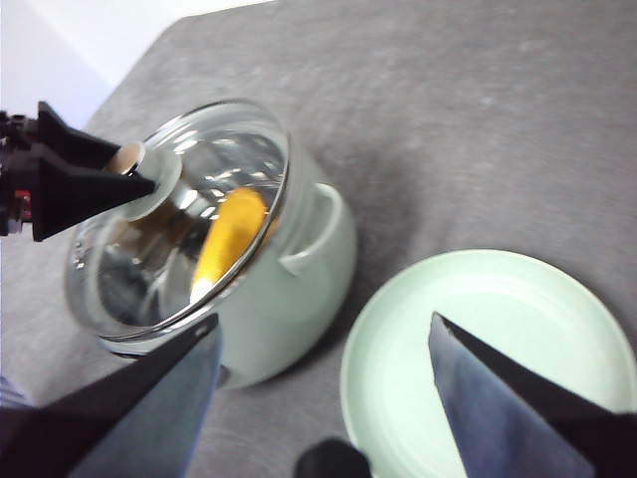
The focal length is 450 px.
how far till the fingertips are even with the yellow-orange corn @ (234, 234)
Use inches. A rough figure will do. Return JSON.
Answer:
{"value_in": 11}
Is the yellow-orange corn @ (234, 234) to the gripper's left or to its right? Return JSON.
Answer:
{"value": "left"}
